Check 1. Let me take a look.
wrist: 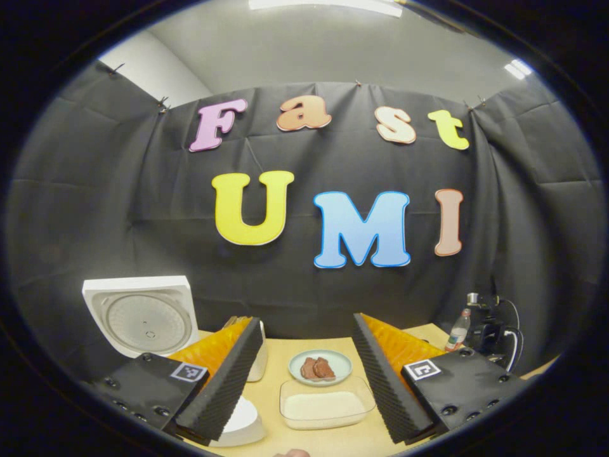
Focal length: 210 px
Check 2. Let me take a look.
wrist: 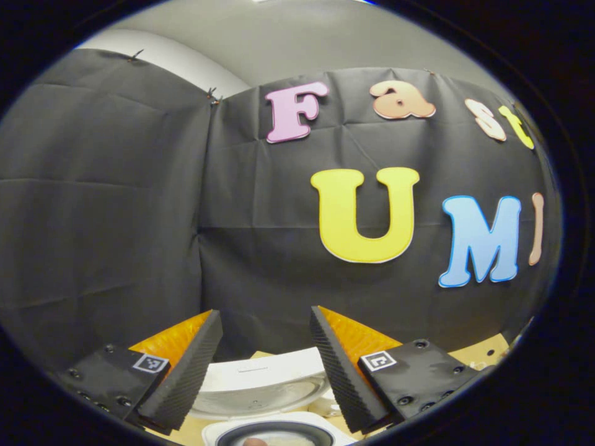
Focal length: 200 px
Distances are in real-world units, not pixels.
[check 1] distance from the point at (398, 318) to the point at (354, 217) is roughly fifty-five centimetres
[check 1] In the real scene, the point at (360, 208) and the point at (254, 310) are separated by sixty-five centimetres, point to point.
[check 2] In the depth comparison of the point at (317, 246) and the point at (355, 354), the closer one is the point at (355, 354).
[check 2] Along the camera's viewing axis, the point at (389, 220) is fifty-eight centimetres out.
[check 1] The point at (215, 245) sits seventy-eight centimetres from the camera.
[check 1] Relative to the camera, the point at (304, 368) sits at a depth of fifty-three centimetres.
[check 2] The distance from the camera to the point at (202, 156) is seventy-nine centimetres.
